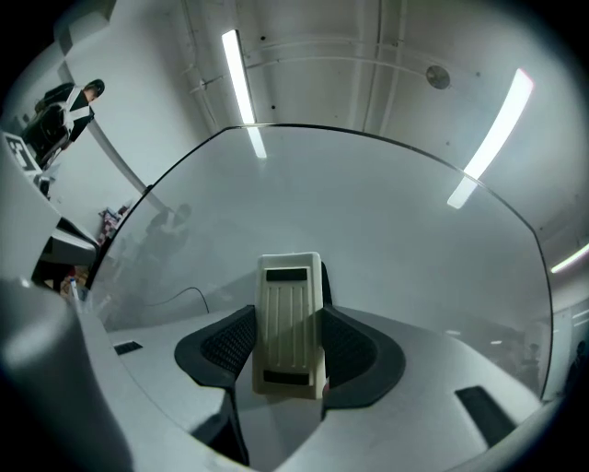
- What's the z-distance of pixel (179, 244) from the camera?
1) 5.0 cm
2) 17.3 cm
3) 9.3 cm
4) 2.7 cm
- 2
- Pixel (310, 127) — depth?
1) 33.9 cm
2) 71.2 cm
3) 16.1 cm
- 1
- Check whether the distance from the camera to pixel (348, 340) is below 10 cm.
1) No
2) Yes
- 2
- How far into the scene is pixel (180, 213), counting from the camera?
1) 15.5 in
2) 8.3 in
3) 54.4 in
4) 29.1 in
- 2
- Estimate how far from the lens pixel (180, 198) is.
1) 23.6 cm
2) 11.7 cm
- 1
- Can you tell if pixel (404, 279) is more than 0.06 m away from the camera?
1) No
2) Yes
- 2
